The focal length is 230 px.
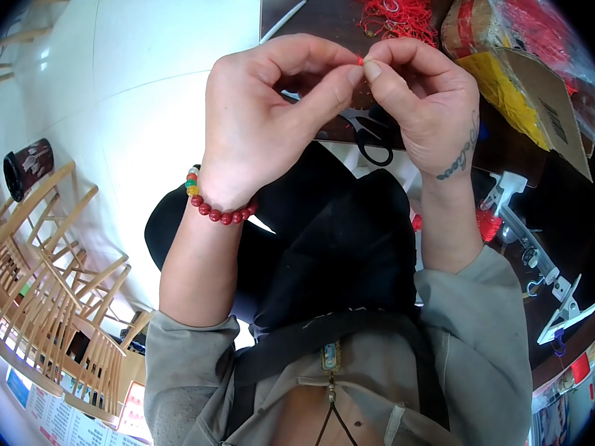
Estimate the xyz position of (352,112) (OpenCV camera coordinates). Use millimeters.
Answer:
(59, -119, 222)

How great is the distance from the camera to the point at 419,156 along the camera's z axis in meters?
0.134

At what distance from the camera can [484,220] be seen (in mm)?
313

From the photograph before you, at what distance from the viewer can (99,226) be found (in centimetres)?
92.1

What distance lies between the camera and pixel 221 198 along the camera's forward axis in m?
0.139

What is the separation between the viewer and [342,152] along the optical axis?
677mm

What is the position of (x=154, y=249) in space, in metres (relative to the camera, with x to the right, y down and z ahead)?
(-0.182, 0.032, 0.250)

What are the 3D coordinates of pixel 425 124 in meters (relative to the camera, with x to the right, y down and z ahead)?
(0.076, -0.060, 0.113)

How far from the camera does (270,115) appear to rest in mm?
108

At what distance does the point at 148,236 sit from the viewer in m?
0.248

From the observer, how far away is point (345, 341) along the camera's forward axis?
0.195m

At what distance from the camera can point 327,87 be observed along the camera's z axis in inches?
4.30
